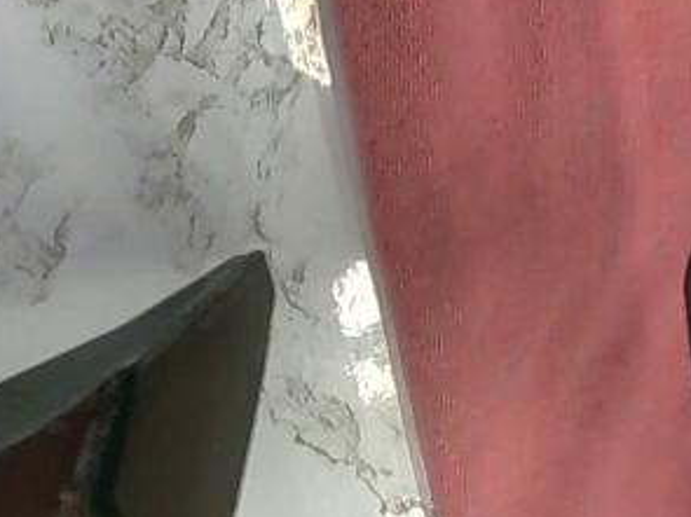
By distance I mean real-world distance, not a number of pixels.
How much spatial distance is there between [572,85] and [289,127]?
56 mm

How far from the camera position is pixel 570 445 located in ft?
0.657

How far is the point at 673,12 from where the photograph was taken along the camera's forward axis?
176 mm

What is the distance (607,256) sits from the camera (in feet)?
0.618

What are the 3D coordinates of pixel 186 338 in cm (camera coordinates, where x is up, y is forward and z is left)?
(-0.9, 11.0, 1.8)

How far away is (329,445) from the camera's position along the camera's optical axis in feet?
0.590

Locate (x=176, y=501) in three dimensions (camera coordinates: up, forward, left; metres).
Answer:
(-0.026, 0.108, 0.018)

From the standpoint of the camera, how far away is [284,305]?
168 mm

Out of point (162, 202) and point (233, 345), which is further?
point (162, 202)

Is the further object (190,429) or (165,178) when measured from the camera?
(165,178)

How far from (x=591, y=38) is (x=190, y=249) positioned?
0.084 metres

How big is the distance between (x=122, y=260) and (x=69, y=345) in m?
0.016

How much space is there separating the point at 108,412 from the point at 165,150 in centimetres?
6.9

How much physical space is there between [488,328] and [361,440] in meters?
0.032

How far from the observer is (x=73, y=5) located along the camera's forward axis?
14.0 centimetres

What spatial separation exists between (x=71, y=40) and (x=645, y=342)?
132 mm

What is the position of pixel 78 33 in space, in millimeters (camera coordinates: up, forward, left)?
(34, 142, 40)

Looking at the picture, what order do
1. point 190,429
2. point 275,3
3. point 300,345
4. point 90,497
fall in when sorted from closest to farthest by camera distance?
point 90,497 < point 190,429 < point 275,3 < point 300,345

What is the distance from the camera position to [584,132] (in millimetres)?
177

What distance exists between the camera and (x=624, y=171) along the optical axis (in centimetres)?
18.3

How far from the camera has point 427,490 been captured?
19.2cm

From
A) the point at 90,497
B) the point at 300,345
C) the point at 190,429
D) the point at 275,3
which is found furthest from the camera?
the point at 300,345

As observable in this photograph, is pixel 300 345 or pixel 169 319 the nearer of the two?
pixel 169 319
